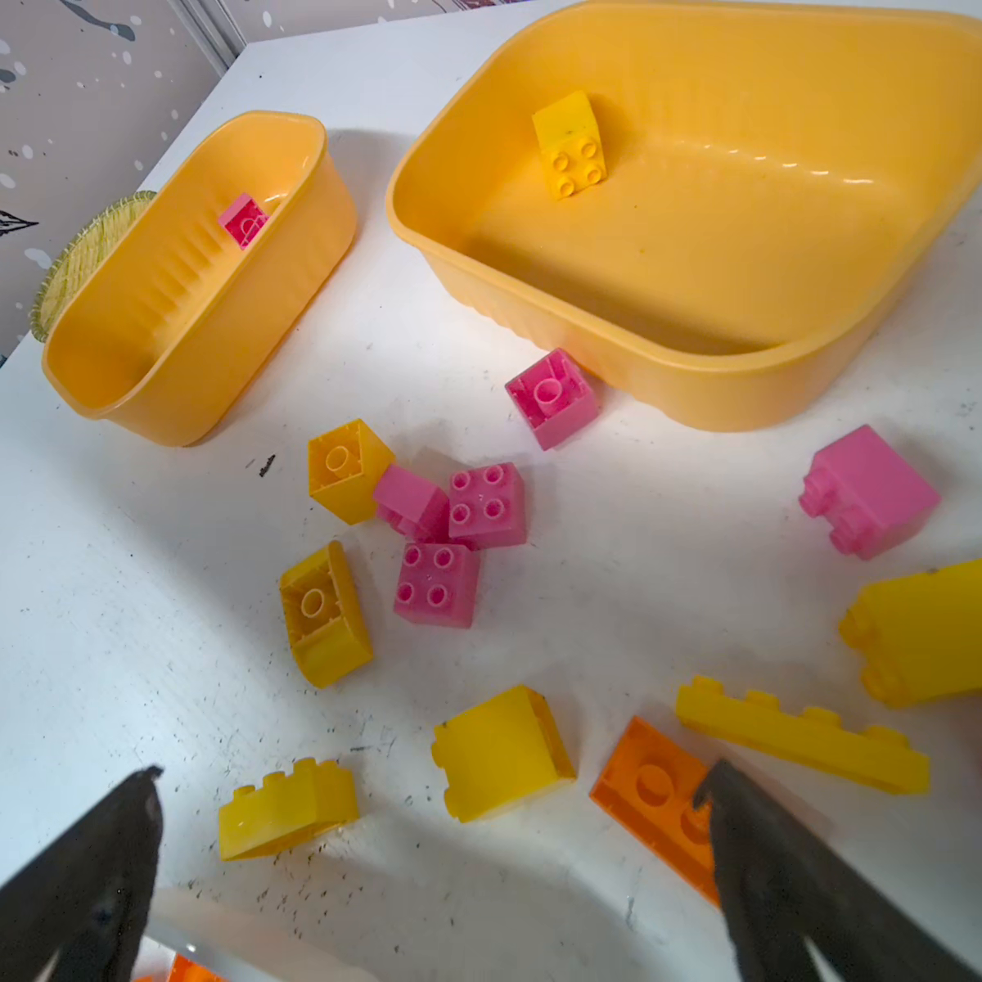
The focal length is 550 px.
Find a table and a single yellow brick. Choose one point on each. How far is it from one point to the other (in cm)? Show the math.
Table: pixel (78, 553), depth ≈ 40.1 cm
Single yellow brick: pixel (569, 144), depth ≈ 30.8 cm
Difference across the image ≈ 40.4 cm
Depth difference = 40.1 − 30.8 = 9.3 cm
Straight-line distance = √(difference across the image² + depth difference²) = √(40.4² + 9.3²) = 41.5 cm
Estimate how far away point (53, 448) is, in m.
0.48
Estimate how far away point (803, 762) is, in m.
0.17
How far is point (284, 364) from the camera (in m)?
0.39
